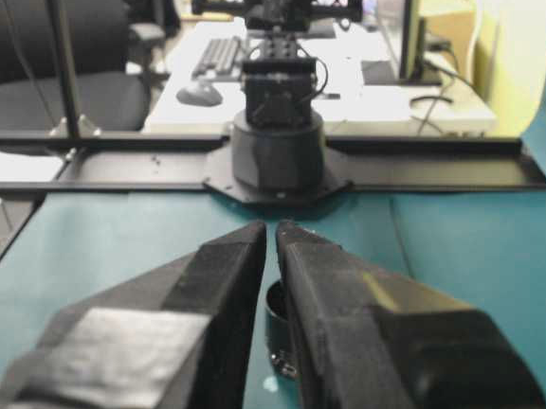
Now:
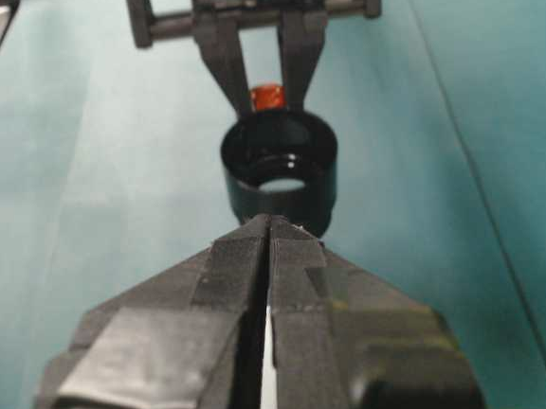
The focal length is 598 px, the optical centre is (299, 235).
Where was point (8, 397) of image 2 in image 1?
out of view
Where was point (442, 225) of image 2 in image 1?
out of view
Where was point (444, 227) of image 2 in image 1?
out of view
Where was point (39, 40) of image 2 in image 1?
[57, 234]
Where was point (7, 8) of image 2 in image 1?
[30, 204]
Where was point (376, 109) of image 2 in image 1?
hidden
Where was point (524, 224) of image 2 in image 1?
out of view
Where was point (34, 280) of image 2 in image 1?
out of view
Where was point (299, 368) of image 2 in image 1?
on the gripper
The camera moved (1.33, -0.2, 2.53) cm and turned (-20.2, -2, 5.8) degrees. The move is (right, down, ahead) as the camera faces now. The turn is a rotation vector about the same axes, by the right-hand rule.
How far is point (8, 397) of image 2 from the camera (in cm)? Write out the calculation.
Same point in image 1: out of view, so can't triangulate
Depth ≈ 38.3 cm
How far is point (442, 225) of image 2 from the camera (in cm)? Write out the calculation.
Same point in image 1: out of view, so can't triangulate
Depth ≈ 44.6 cm
